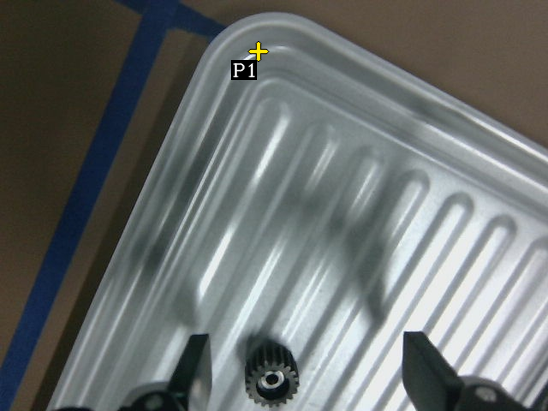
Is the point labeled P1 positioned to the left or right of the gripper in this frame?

left

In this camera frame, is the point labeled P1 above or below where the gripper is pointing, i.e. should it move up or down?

up

